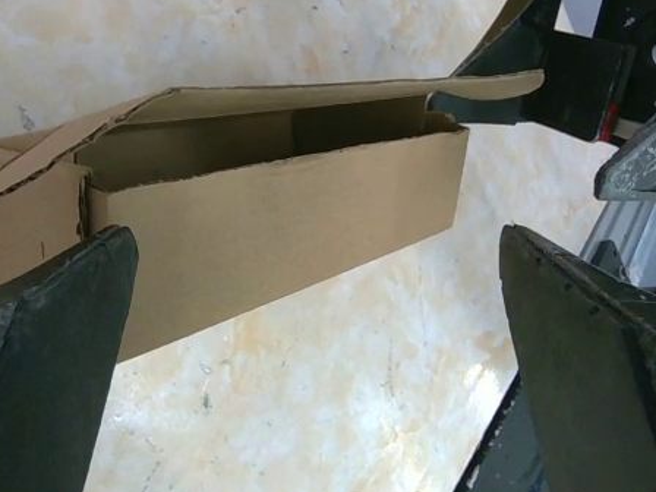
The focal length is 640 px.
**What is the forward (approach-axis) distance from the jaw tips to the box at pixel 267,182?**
About 3.4 cm along the axis.

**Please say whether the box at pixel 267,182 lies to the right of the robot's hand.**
no

